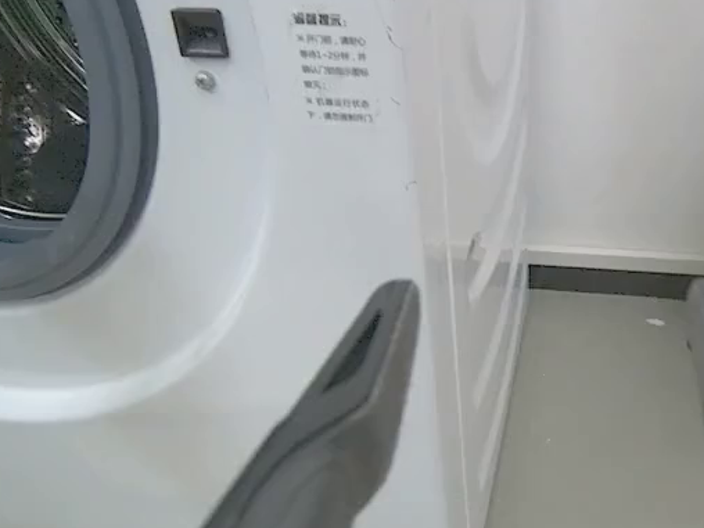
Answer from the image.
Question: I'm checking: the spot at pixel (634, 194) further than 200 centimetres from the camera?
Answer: No

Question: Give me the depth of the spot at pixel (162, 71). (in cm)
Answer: 35.6 centimetres

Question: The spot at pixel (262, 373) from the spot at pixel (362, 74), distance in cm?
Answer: 19.5 centimetres

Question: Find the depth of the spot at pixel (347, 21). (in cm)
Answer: 28.8 centimetres

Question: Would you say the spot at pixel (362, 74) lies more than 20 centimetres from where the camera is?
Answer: Yes

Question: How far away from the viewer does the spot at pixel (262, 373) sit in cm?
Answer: 41.8 centimetres

